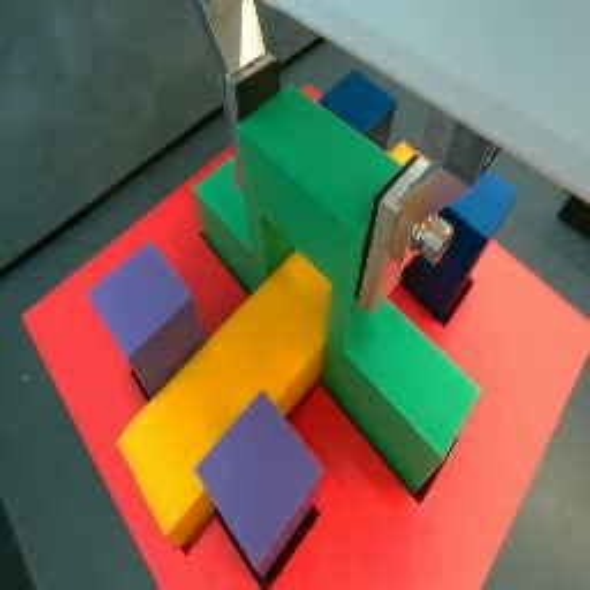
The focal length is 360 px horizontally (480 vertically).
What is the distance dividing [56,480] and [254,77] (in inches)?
8.15

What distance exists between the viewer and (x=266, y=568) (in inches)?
4.53

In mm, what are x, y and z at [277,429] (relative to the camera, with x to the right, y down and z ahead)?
(-3, 32, 118)

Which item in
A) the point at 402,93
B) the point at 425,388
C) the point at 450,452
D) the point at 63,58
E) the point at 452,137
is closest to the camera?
the point at 452,137

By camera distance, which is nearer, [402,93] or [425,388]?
[425,388]

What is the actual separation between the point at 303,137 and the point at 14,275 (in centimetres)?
25.8

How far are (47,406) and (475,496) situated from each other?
0.252 m

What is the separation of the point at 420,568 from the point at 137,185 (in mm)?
295

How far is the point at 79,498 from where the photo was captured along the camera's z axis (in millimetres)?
210

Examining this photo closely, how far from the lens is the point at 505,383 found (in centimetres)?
18.5

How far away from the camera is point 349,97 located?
190 millimetres

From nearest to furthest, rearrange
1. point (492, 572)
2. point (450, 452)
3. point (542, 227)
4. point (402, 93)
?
point (450, 452), point (492, 572), point (542, 227), point (402, 93)

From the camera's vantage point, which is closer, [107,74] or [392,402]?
[392,402]

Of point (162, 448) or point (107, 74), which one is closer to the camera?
point (162, 448)

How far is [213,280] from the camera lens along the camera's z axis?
209 millimetres

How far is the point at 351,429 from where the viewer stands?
0.574 ft

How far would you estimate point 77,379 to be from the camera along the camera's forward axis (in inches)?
7.20

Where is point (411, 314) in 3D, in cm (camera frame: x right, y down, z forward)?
(6.9, 0.7, 20.2)

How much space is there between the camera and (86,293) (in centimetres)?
20.4

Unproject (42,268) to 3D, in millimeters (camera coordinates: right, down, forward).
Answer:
(-190, -17, 277)

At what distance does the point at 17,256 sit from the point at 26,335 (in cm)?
5.3

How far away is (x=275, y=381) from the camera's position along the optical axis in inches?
6.09
